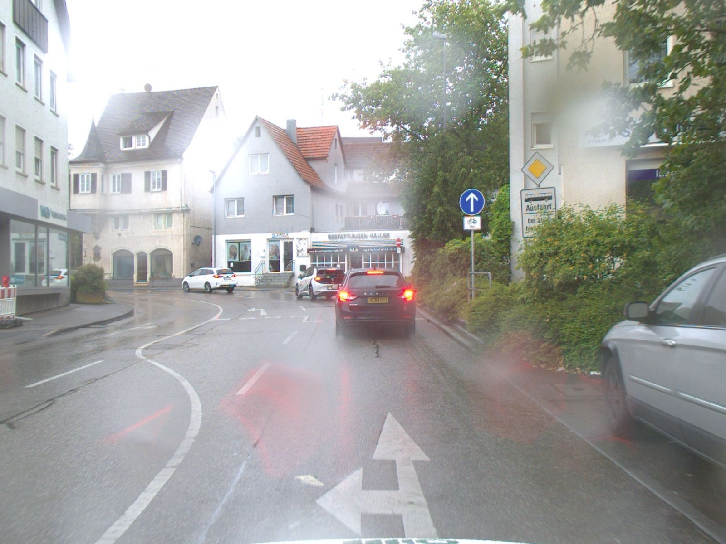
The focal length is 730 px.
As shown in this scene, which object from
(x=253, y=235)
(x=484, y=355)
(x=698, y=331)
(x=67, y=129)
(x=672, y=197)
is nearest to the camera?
(x=698, y=331)

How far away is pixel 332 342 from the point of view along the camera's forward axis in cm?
1500

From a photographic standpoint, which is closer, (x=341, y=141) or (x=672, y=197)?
(x=672, y=197)

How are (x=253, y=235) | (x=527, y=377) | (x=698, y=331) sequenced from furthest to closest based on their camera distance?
(x=253, y=235) → (x=527, y=377) → (x=698, y=331)

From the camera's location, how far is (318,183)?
2118 inches

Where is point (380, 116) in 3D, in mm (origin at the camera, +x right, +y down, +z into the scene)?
(761, -6590, 32542)

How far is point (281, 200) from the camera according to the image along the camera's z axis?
52206 millimetres

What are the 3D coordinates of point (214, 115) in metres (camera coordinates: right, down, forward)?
(-12.11, -12.14, 59.66)

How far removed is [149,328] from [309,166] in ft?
118

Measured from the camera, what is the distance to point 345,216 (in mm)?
59328

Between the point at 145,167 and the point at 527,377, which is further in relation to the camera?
the point at 145,167

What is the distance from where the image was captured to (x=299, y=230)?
2023 inches

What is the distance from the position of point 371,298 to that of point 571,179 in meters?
4.84

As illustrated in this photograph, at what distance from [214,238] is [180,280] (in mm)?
4197

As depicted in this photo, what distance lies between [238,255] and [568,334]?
4389 cm

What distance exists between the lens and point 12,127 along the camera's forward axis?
23.5 metres

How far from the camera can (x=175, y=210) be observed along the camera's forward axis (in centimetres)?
5469

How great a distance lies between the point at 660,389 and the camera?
572 centimetres

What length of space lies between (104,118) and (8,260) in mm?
42182

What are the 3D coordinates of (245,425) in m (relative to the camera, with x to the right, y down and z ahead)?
(-1.17, 1.45, 7.30)

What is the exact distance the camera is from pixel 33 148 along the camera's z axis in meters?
25.6

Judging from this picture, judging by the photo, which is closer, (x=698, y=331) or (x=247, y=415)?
(x=698, y=331)

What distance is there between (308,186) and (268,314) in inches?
1057
